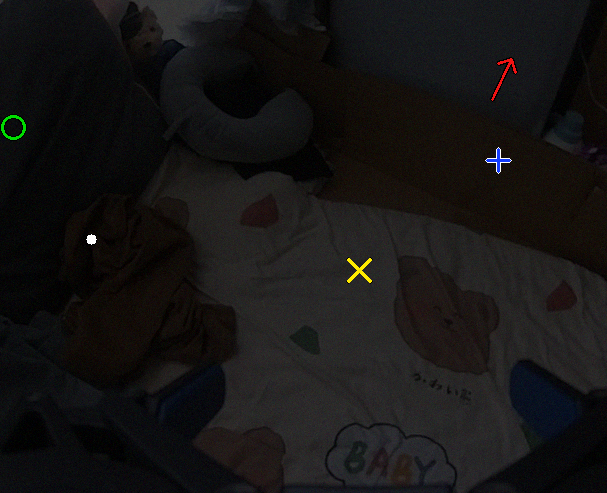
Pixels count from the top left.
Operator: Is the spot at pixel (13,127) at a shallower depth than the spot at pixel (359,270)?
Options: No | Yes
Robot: Yes
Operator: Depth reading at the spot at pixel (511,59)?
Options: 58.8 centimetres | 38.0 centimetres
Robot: 58.8 centimetres
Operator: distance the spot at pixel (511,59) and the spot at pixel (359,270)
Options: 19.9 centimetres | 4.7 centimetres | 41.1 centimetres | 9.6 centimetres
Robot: 41.1 centimetres
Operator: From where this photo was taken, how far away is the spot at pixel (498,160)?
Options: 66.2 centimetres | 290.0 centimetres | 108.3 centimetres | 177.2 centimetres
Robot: 66.2 centimetres
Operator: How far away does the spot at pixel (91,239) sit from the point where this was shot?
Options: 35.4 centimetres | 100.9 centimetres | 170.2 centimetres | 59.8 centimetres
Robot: 59.8 centimetres
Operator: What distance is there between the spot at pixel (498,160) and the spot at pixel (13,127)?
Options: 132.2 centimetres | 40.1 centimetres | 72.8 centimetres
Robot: 72.8 centimetres
